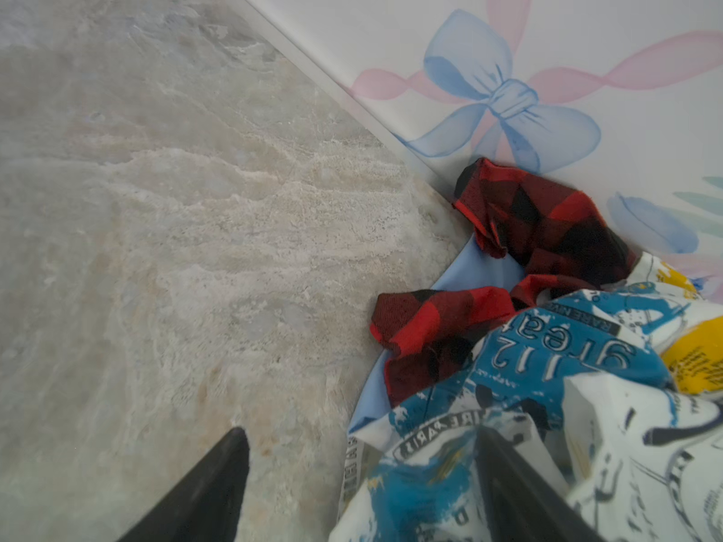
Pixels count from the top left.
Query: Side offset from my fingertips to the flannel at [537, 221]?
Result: Right 162 millimeters
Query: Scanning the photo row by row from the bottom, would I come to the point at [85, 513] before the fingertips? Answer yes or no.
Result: Yes
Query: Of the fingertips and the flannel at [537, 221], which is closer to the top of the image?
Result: The flannel at [537, 221]
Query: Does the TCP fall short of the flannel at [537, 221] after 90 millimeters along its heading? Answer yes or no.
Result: Yes
